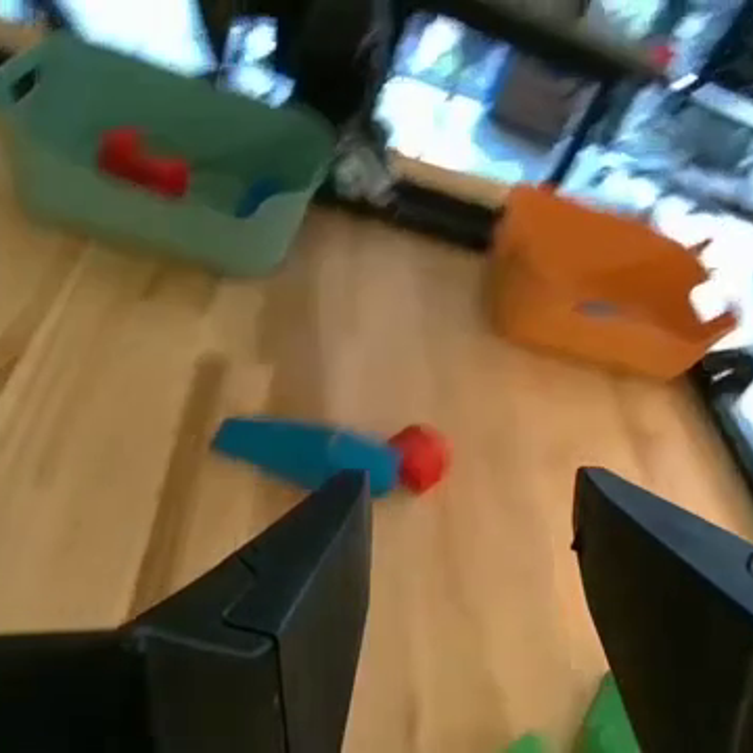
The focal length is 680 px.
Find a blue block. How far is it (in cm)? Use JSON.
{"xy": [300, 450], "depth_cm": 36.2}
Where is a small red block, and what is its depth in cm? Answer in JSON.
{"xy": [419, 442], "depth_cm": 39.5}
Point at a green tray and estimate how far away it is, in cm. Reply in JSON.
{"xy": [72, 90], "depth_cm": 48.2}
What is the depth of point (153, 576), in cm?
30.1
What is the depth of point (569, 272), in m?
0.642
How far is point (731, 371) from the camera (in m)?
0.602
